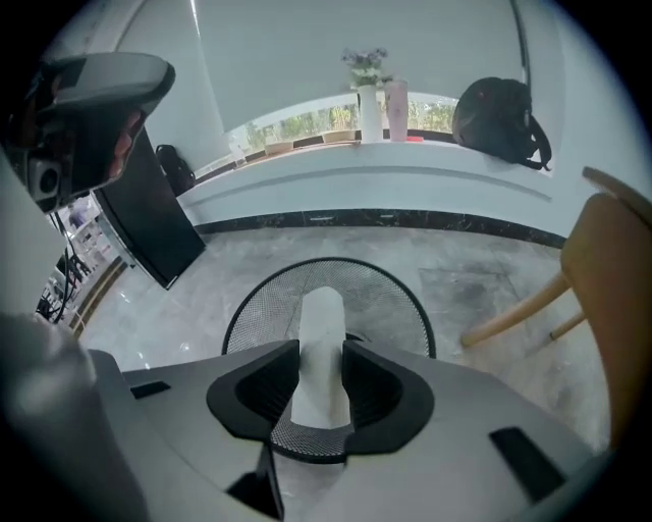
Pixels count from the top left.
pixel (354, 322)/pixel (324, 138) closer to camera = Pixel (354, 322).
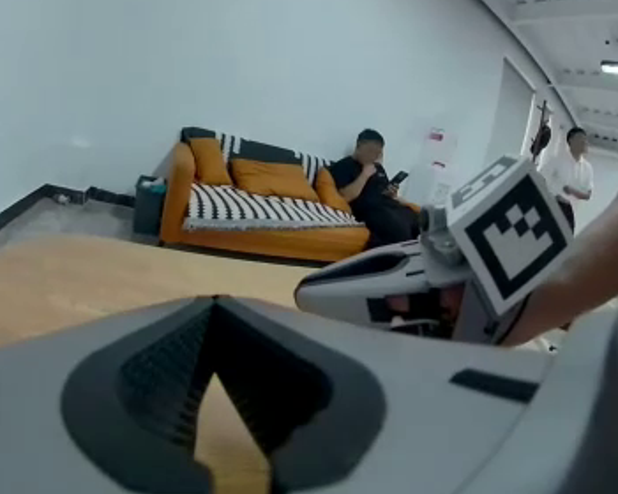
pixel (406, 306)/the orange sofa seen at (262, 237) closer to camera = Pixel (406, 306).
